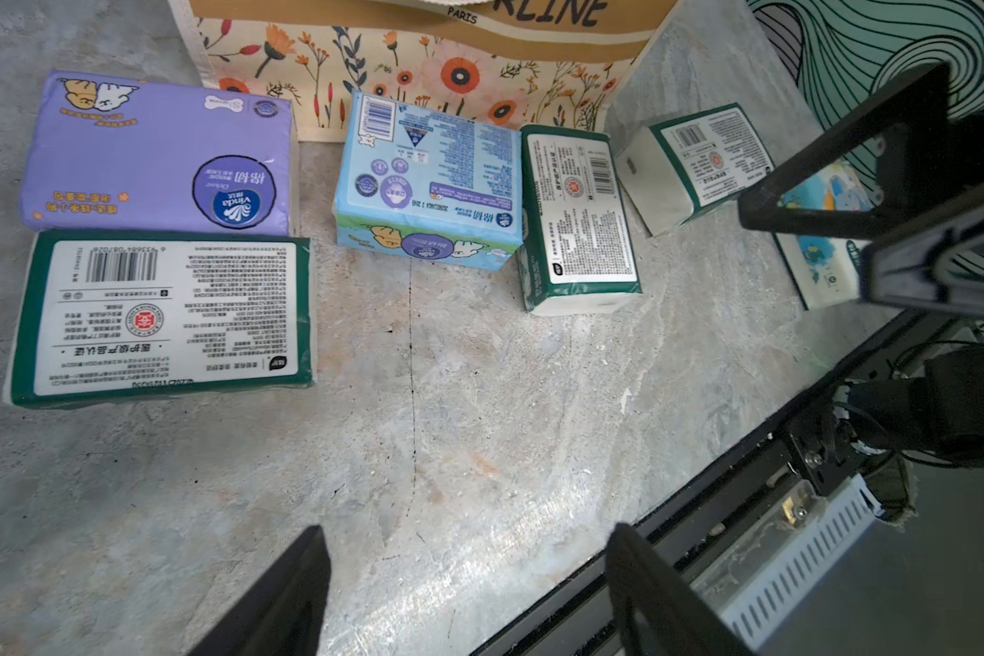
Prompt: What's the purple pack at (145, 155)'s width?
Response: Roughly 92mm.

Prompt: What's the light blue pack at (430, 178)'s width?
Response: Roughly 131mm.

Prompt: What's the green pack at (153, 314)'s width?
Response: Roughly 88mm.

Prompt: What's the range from the camera to the green pack at (153, 314)?
Response: Somewhere near 215mm.

